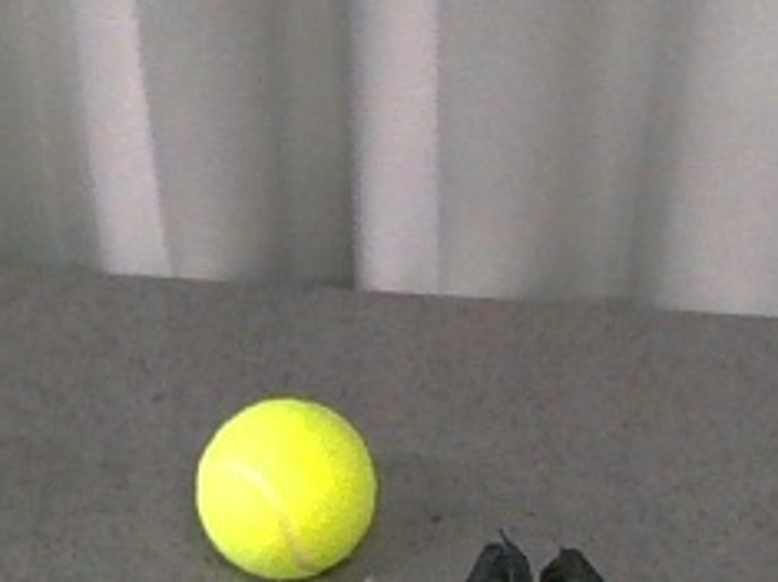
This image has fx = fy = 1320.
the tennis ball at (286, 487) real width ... 6.6 centimetres
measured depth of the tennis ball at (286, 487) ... 47.6 centimetres
